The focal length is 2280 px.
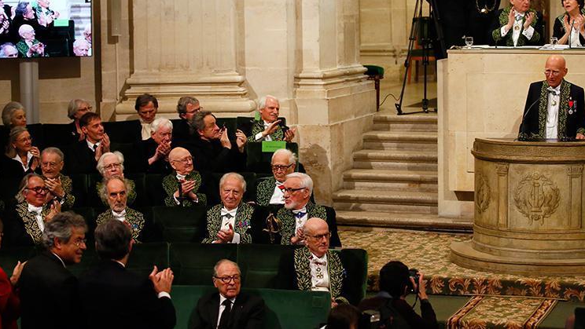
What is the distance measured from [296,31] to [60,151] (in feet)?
18.0

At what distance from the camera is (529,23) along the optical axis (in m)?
19.7

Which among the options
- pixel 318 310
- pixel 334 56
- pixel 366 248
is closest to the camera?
pixel 318 310

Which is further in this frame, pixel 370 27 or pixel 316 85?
pixel 370 27

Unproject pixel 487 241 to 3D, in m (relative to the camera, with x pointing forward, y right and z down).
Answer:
(17.07, 1.46, 0.58)

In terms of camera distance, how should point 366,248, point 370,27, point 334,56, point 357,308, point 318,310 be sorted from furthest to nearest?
point 370,27 → point 334,56 → point 366,248 → point 318,310 → point 357,308

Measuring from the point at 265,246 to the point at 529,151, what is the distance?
3225 millimetres

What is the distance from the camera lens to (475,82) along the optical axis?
19.1 metres

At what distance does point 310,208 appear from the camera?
15177 mm

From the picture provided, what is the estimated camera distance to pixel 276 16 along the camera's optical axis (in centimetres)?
2083

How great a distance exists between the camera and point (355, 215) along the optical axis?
20.3m

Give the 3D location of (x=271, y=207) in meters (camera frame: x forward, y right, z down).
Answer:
(15.47, -0.14, 0.29)

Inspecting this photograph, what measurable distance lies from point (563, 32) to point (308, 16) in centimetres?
269

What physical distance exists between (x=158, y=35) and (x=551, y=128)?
15.9ft

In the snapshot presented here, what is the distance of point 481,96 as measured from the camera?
19.1 meters

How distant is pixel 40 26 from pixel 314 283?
7434 mm

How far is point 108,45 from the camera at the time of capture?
21535mm

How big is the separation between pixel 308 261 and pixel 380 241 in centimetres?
541

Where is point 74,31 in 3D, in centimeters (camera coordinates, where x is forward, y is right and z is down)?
(2075, -198, -121)

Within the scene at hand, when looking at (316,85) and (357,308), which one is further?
(316,85)

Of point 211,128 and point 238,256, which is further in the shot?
point 211,128

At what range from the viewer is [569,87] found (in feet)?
57.3

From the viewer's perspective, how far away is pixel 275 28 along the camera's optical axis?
20854 mm
